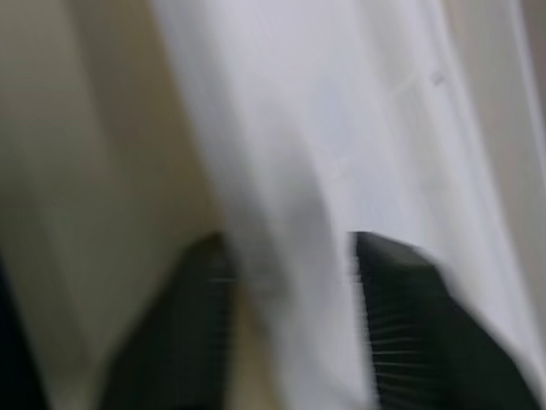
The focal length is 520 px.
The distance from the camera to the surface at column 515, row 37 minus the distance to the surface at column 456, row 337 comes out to 8.4 cm.
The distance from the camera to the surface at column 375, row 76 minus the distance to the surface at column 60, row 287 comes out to 5.3 cm.
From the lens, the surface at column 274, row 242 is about 9.8 cm away.
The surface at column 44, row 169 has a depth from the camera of 8.5 cm.
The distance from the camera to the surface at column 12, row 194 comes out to 8.2 cm.
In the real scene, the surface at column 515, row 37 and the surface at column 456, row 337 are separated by 11.7 cm, point to point.
